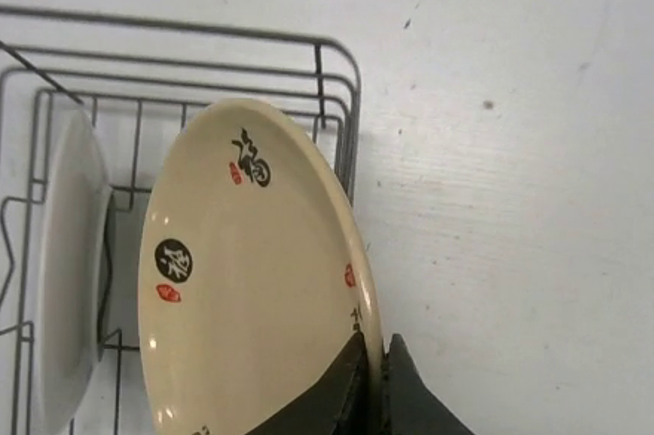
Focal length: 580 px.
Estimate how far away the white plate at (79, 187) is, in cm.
30.4
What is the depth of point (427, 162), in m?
0.416
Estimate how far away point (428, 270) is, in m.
0.421
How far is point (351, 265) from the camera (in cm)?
15.0
